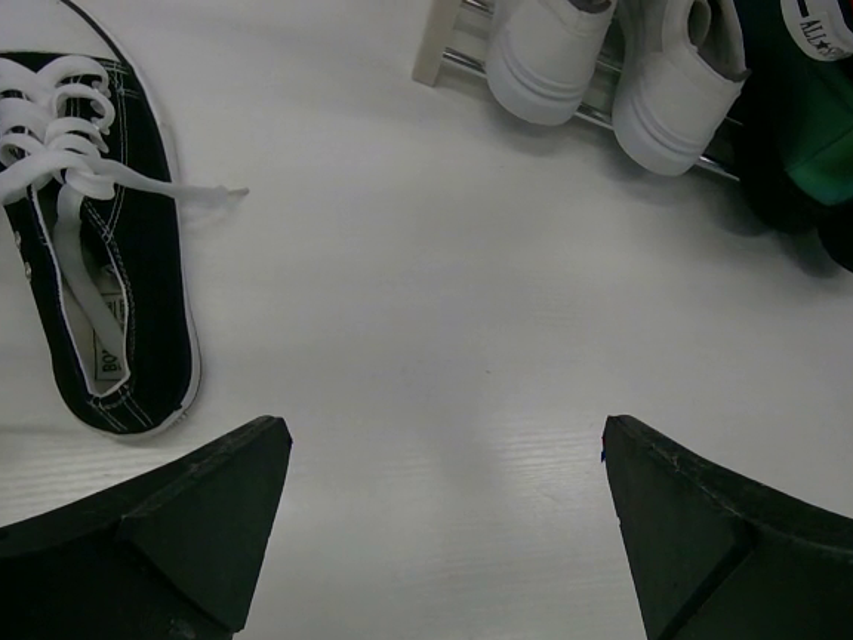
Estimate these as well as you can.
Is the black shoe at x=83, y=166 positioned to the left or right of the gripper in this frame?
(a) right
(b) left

b

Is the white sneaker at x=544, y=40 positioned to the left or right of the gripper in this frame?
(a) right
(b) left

a

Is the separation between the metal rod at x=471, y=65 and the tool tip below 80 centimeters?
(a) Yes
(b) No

a

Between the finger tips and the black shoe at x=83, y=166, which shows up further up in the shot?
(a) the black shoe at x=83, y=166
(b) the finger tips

a

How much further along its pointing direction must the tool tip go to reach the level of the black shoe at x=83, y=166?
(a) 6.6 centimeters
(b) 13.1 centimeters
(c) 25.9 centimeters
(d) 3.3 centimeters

b

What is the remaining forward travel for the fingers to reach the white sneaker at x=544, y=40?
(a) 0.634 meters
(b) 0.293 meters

b

